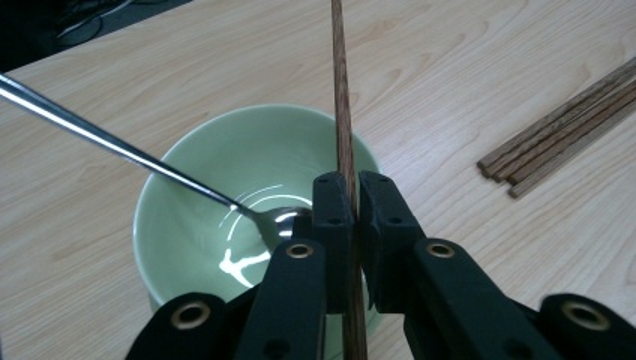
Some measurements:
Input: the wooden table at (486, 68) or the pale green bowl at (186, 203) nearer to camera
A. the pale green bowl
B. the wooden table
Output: A
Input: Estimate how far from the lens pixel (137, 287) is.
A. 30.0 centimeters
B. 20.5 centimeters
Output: B
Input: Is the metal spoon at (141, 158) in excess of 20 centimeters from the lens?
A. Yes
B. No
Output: B
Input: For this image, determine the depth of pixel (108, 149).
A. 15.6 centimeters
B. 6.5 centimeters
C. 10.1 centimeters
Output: A
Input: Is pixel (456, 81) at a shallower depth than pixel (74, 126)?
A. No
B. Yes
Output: A
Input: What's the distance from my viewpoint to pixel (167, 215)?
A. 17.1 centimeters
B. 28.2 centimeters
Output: A
